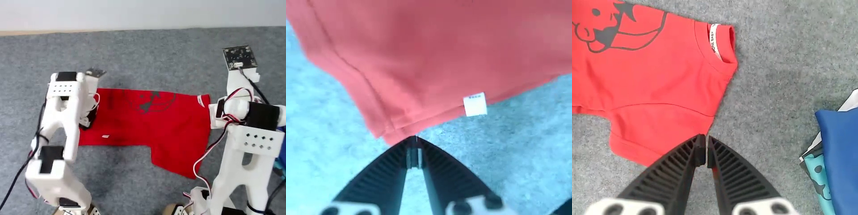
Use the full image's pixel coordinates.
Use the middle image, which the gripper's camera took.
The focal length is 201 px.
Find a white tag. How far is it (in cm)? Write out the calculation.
Pixel: (474, 105)
Edge pixels: (473, 94), (476, 115)
Span in pixels = sqrt((476 - 473)^2 + (115 - 94)^2) = 21 px
Real span: about 1.7 cm
Distance from the camera = focal length * real span / span in pixels = 201 * 1.7 / 21 = 16.3 cm
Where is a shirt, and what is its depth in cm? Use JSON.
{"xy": [442, 54], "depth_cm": 14.0}
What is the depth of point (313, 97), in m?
0.151
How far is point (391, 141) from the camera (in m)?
0.181
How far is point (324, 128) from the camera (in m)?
0.167
